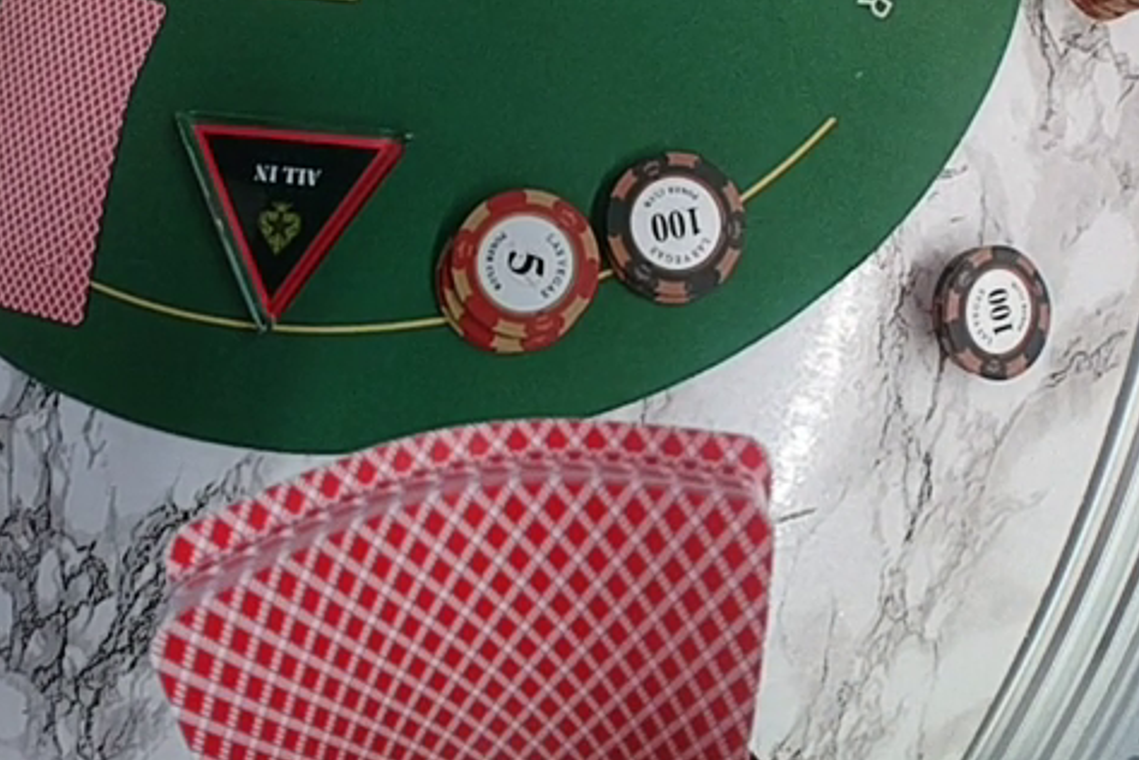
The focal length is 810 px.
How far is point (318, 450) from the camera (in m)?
0.234
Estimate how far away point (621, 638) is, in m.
0.065
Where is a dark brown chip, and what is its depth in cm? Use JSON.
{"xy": [674, 227], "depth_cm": 21.8}
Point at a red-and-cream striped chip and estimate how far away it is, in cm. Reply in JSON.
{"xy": [525, 268], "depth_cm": 21.7}
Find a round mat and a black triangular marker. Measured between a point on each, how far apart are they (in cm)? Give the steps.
Round mat: at (714, 20), depth ≈ 21.8 cm
Black triangular marker: at (289, 200), depth ≈ 22.1 cm
Difference in the image plane ≈ 13.4 cm
Depth difference = 22.1 − 21.8 = 0.3 cm
Straight-line distance = √(difference in the image plane² + depth difference²) = √(13.4² + 0.3²) = 13.4 cm
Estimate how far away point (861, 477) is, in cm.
23.5
